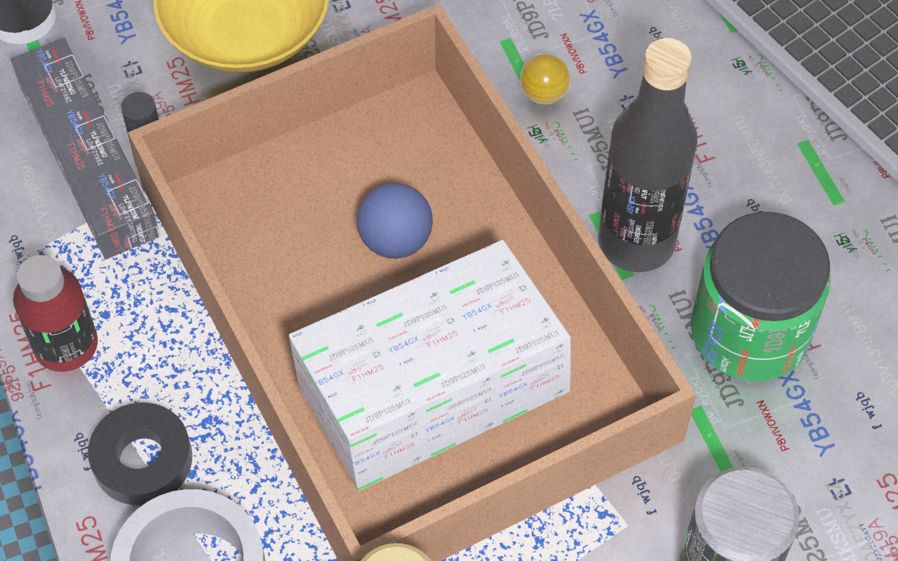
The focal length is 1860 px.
What's the range from the camera to the ball @ column 545, row 78? [m] A rough figure will do. That's 1.4 m.
Is the box @ column 431, row 363 nearer the camera than the point at column 324, row 146, or is it the reverse? Should be the box @ column 431, row 363.
What's the camera depth reading for the jar @ column 760, row 296? [m] A rough figure will do. Depth: 1.3 m.
What's the range from the camera to the bottle @ column 649, row 165? [m] A rough figure will do. It's about 1.3 m away.
Is the point at column 78, row 330 out past 2 m from the camera? no
